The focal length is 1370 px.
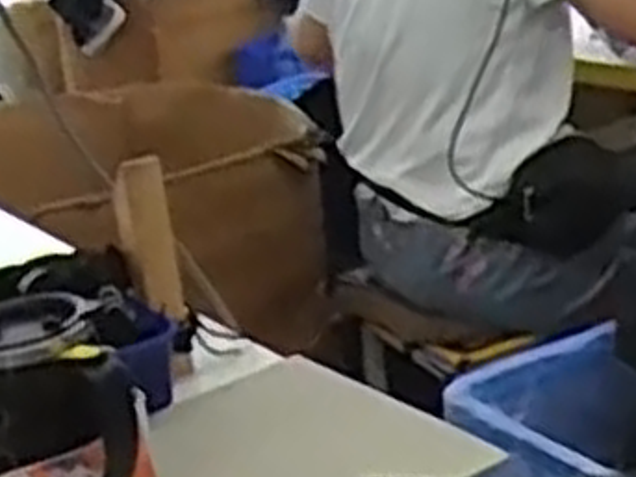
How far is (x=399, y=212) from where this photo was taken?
1.832m

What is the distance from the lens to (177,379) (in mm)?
1049

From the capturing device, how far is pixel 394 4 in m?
1.846

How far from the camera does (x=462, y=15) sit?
1.786 m

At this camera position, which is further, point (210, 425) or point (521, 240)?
point (521, 240)

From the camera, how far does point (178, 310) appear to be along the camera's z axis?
1.057 meters

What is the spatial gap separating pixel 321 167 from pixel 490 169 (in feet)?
1.365

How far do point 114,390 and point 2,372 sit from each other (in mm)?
67

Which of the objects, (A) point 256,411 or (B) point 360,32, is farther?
(B) point 360,32

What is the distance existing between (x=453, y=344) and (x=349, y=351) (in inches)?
13.48

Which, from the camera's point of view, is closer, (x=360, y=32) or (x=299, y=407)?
(x=299, y=407)

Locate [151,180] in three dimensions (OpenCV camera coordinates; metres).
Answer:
(-0.127, -0.044, 1.047)

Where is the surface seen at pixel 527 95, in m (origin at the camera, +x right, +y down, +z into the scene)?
(0.272, -0.185, 1.783)

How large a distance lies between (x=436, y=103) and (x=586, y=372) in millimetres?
464

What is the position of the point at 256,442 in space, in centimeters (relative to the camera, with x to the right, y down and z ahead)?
(-4.2, 14.1, 94.3)

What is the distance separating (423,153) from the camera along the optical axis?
5.842ft

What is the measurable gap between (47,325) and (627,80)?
1.403 meters

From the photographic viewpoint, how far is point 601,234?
1742mm

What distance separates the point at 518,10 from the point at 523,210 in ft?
0.823

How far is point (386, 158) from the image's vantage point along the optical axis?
72.60 inches

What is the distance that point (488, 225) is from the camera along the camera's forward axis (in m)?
1.765
